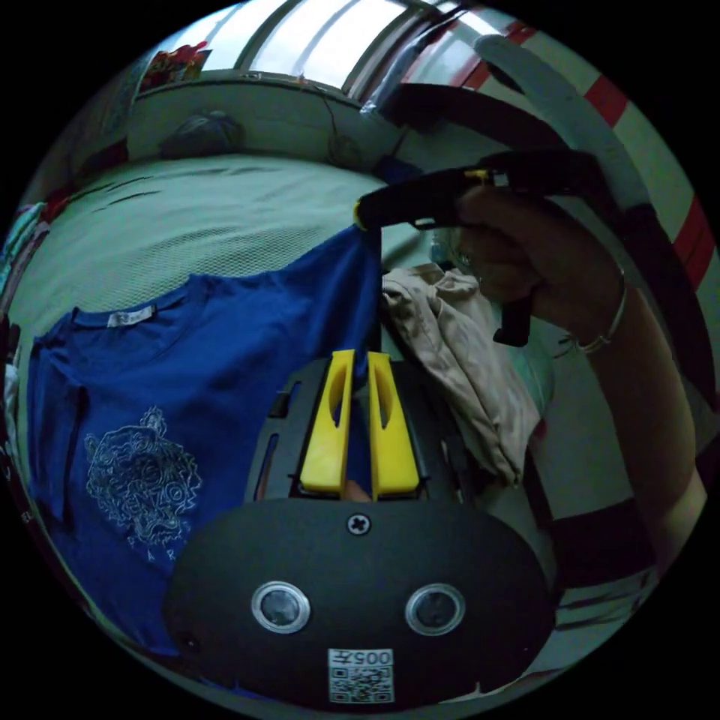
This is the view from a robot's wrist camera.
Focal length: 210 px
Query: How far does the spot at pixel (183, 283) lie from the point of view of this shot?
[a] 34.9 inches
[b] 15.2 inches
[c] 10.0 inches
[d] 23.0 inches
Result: [c]
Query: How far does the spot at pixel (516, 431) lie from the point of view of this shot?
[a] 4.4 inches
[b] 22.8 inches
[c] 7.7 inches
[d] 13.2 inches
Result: [d]
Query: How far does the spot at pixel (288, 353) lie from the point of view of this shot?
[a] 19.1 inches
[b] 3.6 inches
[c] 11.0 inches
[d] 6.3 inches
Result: [c]
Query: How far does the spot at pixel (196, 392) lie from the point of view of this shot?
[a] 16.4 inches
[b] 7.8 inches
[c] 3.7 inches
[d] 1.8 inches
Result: [b]
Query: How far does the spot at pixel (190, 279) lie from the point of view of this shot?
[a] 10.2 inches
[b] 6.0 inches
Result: [a]
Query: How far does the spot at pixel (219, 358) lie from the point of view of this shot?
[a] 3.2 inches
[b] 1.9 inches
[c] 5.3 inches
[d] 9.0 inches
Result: [d]
